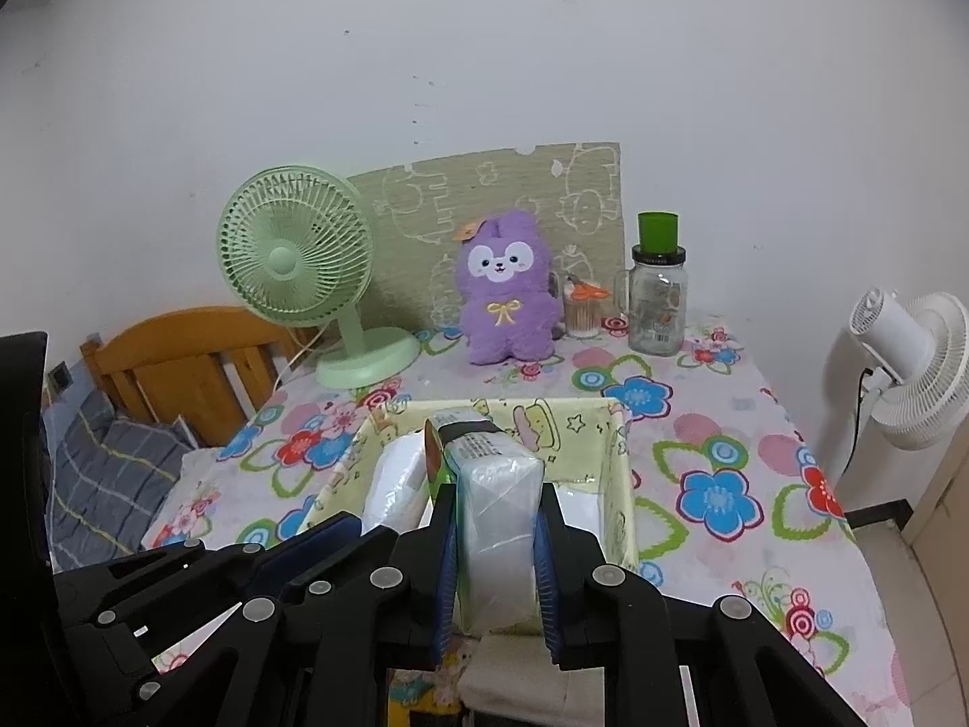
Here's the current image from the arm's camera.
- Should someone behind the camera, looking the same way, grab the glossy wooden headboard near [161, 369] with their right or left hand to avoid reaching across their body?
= left
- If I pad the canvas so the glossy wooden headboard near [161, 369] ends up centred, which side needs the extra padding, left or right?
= left
